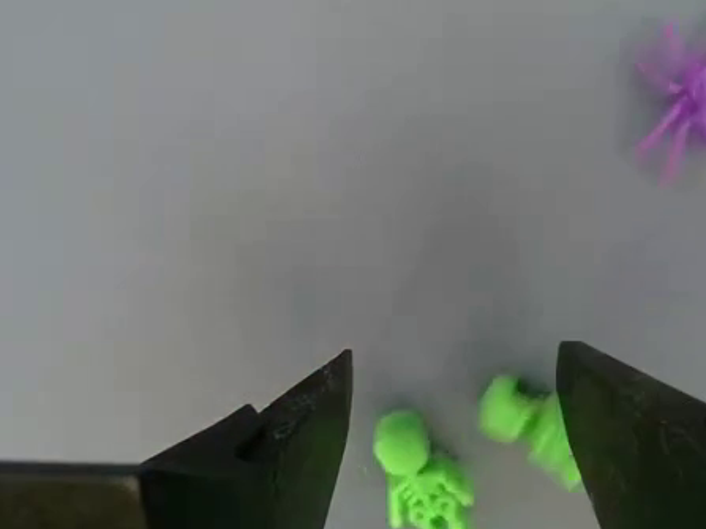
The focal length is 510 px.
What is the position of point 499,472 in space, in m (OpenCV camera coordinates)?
(0.037, 0.053, 0.125)

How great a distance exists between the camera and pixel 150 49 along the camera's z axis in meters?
0.11

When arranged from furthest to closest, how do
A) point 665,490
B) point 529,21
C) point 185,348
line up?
point 185,348 > point 529,21 > point 665,490

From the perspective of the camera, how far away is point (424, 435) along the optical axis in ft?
0.38

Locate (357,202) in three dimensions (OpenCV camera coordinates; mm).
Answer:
(1, -14, 116)

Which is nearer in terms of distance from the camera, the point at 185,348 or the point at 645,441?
the point at 645,441

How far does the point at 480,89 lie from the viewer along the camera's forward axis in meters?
0.11

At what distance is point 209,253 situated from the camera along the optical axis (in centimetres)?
12.1

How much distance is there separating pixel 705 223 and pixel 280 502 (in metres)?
0.11

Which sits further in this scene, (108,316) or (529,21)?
(108,316)

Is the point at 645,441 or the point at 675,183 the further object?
the point at 675,183

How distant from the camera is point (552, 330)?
0.12 metres

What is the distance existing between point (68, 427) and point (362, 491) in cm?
7.6

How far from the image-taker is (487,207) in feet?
0.37

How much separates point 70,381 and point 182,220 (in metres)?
0.05

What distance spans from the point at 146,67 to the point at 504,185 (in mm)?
82

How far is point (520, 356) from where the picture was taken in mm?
119

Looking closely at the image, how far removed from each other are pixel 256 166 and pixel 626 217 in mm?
84

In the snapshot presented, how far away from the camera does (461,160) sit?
0.11m

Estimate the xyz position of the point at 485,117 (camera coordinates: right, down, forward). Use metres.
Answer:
(0.029, -0.032, 0.110)

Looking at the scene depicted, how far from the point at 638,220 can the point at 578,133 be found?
0.02 metres

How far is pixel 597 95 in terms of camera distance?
10.7cm

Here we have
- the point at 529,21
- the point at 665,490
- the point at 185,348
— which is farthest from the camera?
the point at 185,348
